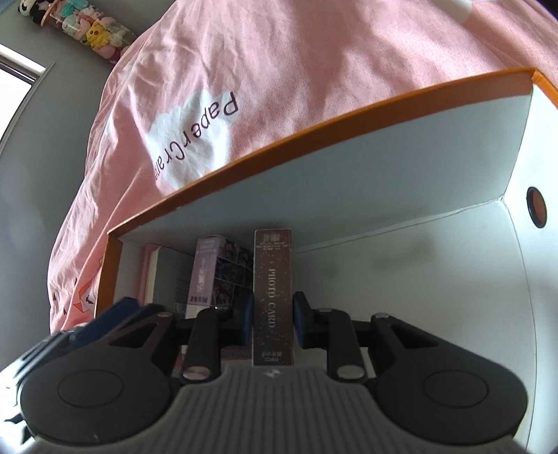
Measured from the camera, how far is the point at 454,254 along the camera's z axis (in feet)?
0.492

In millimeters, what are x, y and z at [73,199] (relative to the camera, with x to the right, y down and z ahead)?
(-1062, -192, 1083)

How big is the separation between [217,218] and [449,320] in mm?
170

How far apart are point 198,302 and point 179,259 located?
0.141ft

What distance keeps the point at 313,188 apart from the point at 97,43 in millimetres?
1936

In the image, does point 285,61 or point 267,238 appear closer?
point 267,238

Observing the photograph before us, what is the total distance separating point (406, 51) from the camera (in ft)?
0.524

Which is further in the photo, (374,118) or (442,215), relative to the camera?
(442,215)

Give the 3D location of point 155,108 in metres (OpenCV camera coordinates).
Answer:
(-0.152, -0.164, 0.284)

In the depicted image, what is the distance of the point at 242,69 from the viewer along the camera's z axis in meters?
0.219

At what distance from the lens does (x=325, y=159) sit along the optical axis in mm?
117

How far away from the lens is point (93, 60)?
1.152 meters

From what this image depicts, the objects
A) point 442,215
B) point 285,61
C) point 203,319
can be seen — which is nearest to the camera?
point 203,319

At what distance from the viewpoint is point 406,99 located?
0.082 metres

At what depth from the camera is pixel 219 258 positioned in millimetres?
181

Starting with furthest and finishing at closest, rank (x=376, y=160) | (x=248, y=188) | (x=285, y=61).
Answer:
1. (x=285, y=61)
2. (x=248, y=188)
3. (x=376, y=160)

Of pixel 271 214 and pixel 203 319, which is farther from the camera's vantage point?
pixel 271 214

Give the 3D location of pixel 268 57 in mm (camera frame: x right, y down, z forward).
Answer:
(-5, -164, 201)

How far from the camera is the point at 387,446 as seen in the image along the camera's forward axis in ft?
0.109

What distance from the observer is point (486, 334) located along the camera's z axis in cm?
12.0

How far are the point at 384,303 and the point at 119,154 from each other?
38.2 cm

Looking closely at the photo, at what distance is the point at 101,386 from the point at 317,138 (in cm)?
11.4

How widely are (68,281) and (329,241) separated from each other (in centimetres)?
45.6
